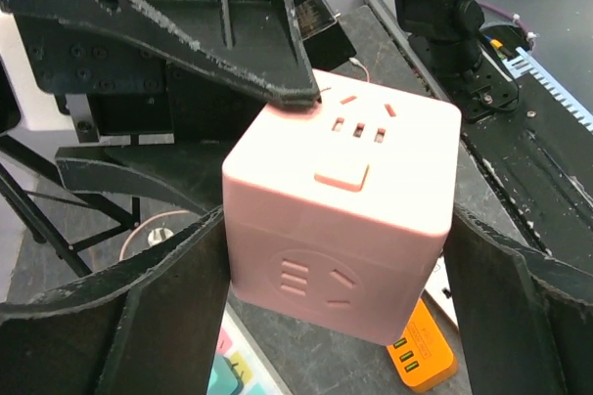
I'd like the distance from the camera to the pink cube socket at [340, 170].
approx. 10.6 cm
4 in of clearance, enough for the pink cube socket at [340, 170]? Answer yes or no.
yes
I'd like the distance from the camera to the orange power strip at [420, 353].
approx. 36.5 cm
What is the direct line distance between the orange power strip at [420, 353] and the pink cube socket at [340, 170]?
approx. 31.2 cm
